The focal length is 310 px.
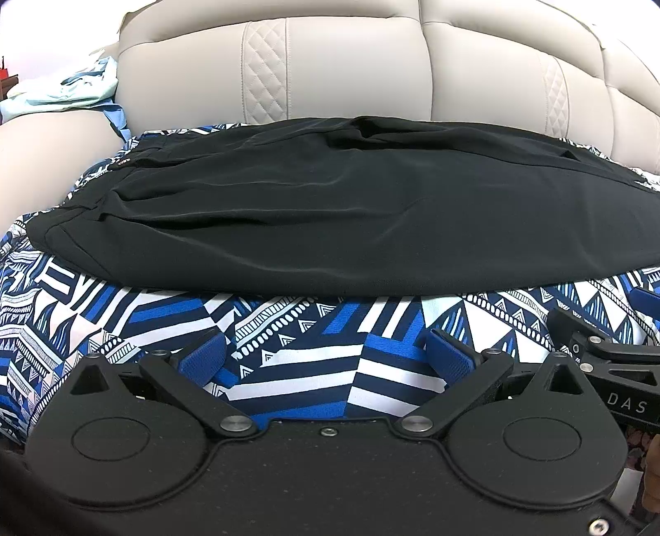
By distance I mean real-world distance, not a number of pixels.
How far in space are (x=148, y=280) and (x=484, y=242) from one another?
0.221 m

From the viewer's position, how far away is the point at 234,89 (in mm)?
492

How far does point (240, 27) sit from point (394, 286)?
594 millimetres

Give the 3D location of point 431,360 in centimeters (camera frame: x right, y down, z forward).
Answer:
(4.9, 4.7, 13.4)

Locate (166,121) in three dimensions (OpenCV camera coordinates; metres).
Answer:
(-0.323, -0.278, 0.510)

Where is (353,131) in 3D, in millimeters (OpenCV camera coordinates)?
(26, -133, 299)

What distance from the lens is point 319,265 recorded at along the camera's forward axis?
6.95 inches

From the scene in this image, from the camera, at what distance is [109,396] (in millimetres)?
58

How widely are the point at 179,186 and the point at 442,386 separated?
25.0 cm

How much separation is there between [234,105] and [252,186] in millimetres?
366

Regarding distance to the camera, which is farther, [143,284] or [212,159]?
[212,159]

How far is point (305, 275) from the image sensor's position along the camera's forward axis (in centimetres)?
16.9

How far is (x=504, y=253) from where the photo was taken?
18.3 centimetres

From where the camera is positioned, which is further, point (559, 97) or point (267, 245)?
point (559, 97)

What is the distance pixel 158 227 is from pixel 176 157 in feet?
0.460

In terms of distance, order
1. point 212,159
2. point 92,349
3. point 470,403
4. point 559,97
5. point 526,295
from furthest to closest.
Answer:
point 559,97 > point 212,159 > point 526,295 > point 92,349 > point 470,403

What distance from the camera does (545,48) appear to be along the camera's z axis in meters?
0.481

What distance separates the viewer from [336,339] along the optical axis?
154mm

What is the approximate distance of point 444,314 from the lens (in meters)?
0.163

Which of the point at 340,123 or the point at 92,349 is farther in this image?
the point at 340,123

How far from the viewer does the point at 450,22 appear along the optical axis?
0.486 m

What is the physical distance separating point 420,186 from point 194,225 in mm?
176

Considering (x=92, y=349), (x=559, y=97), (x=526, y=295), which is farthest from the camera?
(x=559, y=97)
